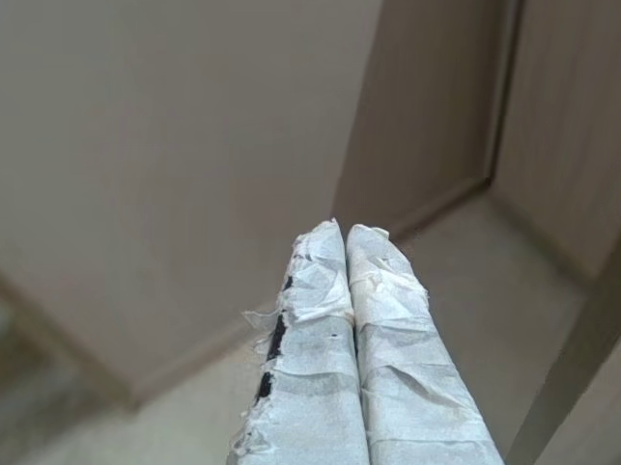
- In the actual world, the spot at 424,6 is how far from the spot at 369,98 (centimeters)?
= 11.7
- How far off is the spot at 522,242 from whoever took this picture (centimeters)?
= 100.2
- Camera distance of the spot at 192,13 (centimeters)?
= 55.3
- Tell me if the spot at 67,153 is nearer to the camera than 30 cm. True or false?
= false
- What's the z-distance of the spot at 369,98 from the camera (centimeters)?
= 76.2
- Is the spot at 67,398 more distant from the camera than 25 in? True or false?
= true
